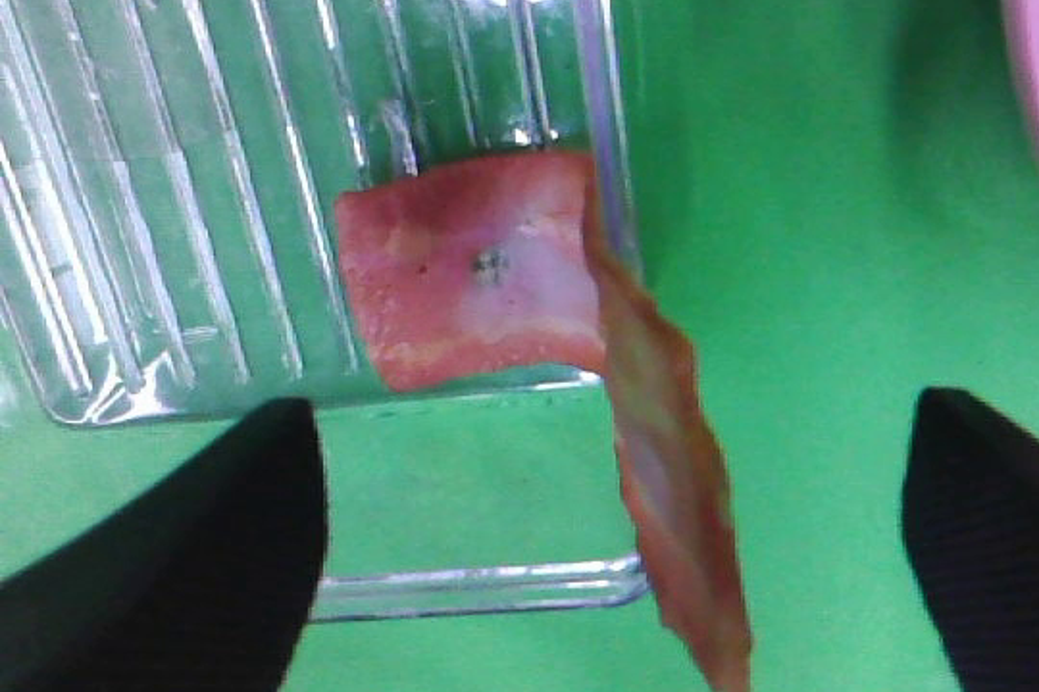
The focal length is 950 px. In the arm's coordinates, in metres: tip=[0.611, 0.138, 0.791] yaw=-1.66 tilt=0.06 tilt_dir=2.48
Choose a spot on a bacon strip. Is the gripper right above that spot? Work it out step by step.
Bacon strip: at (483, 275)
Spot straight below the gripper: (618, 254)
Gap right in the image ~ -0.025 m
Gap up in the image ~ -0.003 m
Image right, in the arm's axes = (cos(yaw), sin(yaw)) = (cos(-1.66), sin(-1.66)) = (-0.089, -0.996)
Image up, in the arm's axes = (-sin(yaw), cos(yaw)) = (0.996, -0.089)
Move = gap right * image right + gap up * image up = -0.025 * (-0.089, -0.996) + (-0.003) * (0.996, -0.089) = (-0.001, 0.025) m
Target = tip + move = (0.611, 0.138) + (-0.001, 0.025) = (0.610, 0.163) m
Length of the move = sqrt((-0.001)**2 + 0.025**2) = 0.025 m
Lined up (within 0.02 m)? 0.025 >= 0.02, so no
